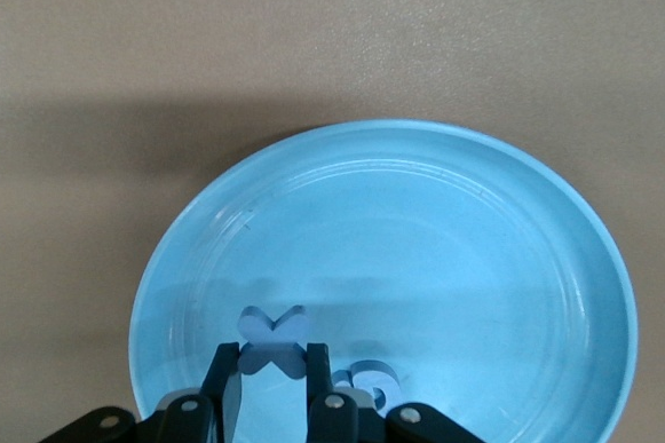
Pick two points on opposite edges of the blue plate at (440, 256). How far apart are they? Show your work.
Physical size ~ 17.9 cm
Edges: (157, 248), (636, 324)
Size in the image = sqrt((636 - 157)**2 + (324 - 248)**2) = 485 px
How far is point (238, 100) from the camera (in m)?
0.172
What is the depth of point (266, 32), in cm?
16.6
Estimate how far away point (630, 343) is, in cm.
16.4
